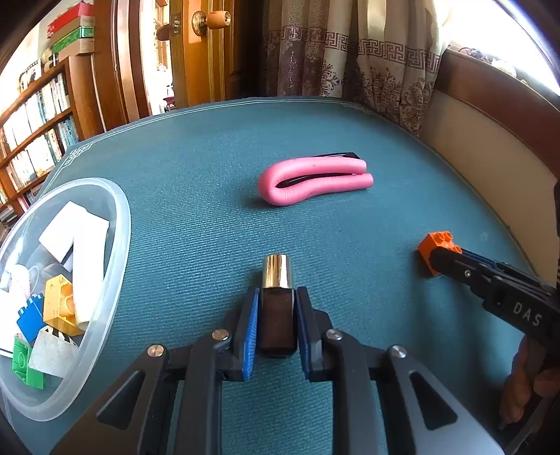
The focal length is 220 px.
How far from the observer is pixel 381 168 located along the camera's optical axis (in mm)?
236

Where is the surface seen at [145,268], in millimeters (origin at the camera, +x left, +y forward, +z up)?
(94, 134, -21)

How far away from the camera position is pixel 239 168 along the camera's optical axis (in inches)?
8.42

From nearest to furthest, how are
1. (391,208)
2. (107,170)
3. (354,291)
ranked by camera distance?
(354,291) → (391,208) → (107,170)

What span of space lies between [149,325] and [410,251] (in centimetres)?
20.2

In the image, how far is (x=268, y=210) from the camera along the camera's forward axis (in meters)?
0.175

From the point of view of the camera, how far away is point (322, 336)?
0.079 meters

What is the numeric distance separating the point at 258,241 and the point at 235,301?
1.90 inches

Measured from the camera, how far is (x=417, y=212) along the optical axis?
0.187 metres

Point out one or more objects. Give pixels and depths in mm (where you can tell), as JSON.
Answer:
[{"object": "brown bottle", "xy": [277, 320], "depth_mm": 102}, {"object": "green table", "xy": [196, 175], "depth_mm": 205}, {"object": "curtain", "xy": [350, 60]}, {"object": "clear container", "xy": [119, 224]}, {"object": "pink foam roller", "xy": [315, 179], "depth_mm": 180}]

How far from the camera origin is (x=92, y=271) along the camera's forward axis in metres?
0.109

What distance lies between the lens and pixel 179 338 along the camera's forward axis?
10.6cm

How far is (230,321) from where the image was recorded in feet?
0.301

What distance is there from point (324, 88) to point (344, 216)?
464 millimetres

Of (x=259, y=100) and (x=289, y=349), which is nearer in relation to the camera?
(x=289, y=349)

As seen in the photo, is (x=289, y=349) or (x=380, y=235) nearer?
(x=289, y=349)

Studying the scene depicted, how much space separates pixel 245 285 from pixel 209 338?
0.058 m

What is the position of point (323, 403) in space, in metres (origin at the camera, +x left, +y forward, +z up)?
(-0.025, 0.088, -0.088)
